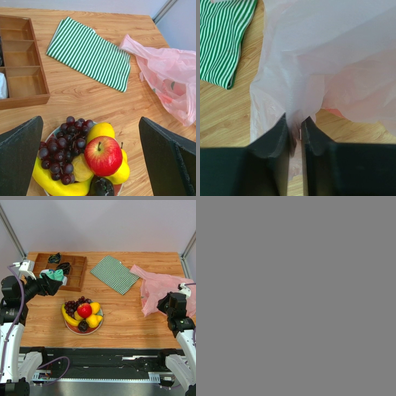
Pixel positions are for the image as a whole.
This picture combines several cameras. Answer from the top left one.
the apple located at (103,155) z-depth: 33 centimeters
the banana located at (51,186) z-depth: 33 centimeters
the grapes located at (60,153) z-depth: 33 centimeters
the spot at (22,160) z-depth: 10 centimeters
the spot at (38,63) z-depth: 46 centimeters
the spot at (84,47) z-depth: 61 centimeters
